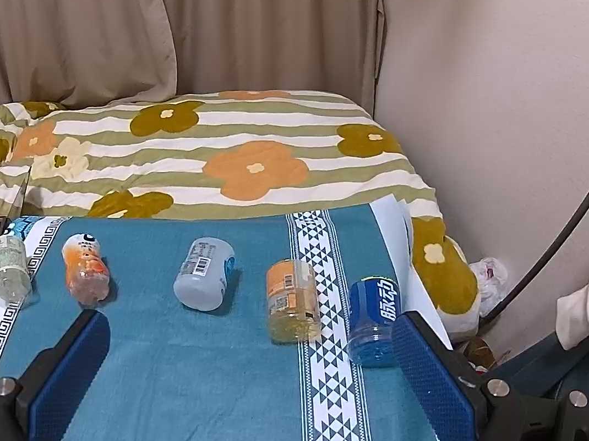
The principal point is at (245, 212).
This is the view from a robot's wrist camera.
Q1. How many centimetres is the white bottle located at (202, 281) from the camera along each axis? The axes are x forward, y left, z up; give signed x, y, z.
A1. (37.6, 5.2, -7.1)

